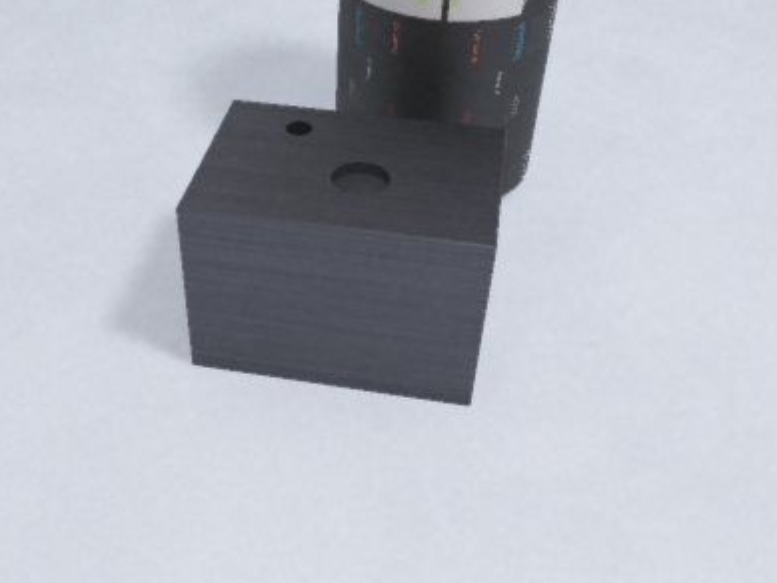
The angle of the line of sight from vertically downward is 50°.
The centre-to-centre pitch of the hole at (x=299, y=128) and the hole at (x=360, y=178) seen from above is 2.8 centimeters.
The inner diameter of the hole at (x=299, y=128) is 0.7 centimeters.
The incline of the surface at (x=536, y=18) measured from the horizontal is 89°.
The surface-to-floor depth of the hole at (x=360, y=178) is 0.3 centimeters.
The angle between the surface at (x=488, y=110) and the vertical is 0°.
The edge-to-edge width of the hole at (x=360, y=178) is 1.4 centimeters.
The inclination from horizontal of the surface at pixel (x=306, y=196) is 0°.
